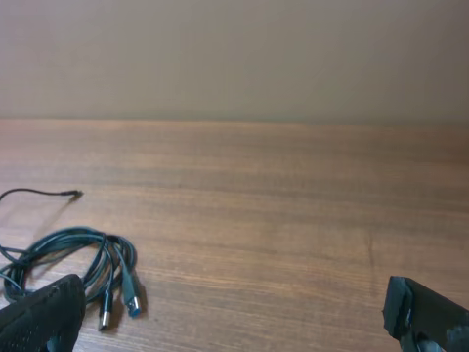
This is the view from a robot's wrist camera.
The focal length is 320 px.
Projected onto the approach axis, the distance from the fingertips to the plug at (131, 292) comes to 0.14 meters.
The left-right offset of the plug at (131, 292) with respect to the end effector is 0.10 meters left.
In the gripper's camera frame, the direction toward the plug at (131, 292) is down.
